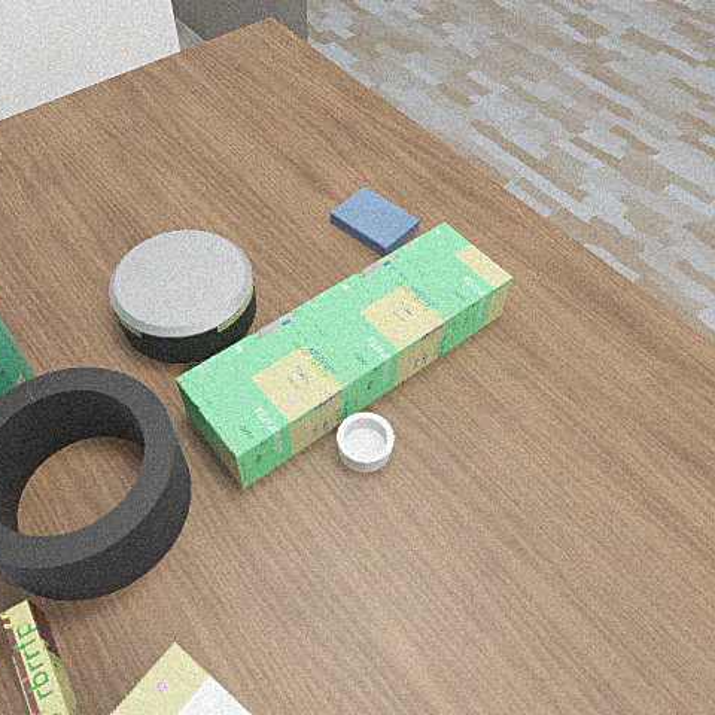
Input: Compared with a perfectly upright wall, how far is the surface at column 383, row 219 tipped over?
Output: about 90 deg
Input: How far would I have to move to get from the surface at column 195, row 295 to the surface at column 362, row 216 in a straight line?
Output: about 13.8 centimeters
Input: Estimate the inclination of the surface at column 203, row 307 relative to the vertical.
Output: about 90 deg
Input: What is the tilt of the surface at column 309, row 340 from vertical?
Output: about 90 deg
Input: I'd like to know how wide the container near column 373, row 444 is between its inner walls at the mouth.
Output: about 2.4 centimeters
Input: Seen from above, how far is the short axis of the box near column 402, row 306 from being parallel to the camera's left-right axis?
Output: about 49 deg
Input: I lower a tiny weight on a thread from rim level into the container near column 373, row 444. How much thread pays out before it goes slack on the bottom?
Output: about 1.0 centimeters
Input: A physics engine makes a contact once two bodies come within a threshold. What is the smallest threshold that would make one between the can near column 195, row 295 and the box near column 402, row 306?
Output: about 2.0 centimeters
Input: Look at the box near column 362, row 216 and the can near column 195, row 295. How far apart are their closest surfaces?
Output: about 7.8 centimeters
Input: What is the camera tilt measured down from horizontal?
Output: about 54 deg
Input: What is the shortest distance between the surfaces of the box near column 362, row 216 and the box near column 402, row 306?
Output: about 2.3 centimeters
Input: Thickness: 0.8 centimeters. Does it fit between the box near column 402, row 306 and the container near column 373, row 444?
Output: no
